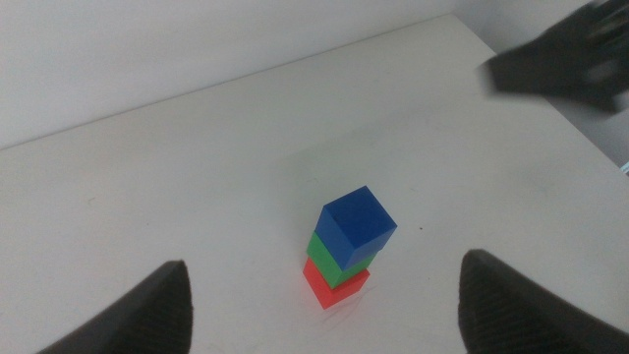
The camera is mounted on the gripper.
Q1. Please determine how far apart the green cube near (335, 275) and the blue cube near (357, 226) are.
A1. 6.7 cm

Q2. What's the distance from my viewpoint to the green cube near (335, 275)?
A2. 43.7 cm

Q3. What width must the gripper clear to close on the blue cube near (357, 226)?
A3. 6.5 cm

